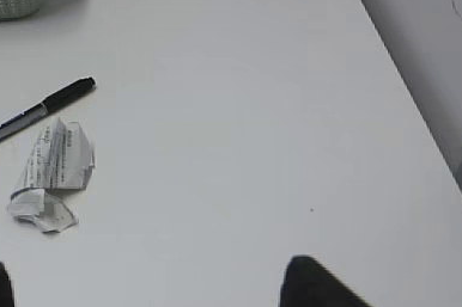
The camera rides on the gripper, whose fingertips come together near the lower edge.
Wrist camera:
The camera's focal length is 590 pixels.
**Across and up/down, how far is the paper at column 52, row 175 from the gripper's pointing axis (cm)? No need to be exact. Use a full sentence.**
The in-plane displacement from the gripper axis to the paper at column 52, row 175 amounts to 6 cm to the left and 9 cm down.

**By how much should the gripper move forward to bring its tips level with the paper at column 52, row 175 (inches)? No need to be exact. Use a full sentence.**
In the gripper's forward direction, the gap from the tips to the paper at column 52, row 175 measures 10 in.

